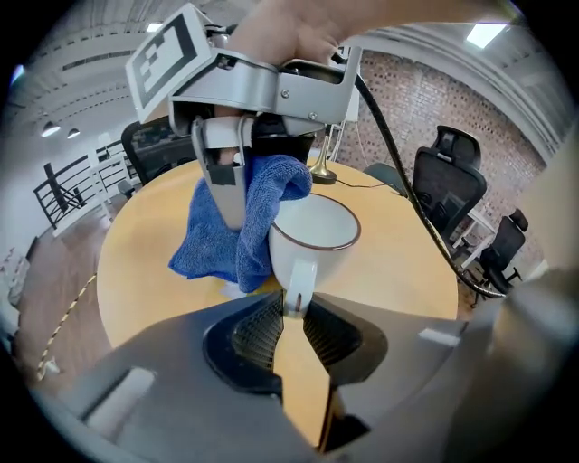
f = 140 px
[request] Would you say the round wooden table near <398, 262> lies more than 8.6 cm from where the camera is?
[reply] Yes
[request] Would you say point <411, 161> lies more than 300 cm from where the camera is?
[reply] No
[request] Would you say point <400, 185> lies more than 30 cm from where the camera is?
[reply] Yes
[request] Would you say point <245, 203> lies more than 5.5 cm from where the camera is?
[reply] Yes
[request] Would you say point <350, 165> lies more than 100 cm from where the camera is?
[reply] Yes
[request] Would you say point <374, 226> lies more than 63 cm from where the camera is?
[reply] No
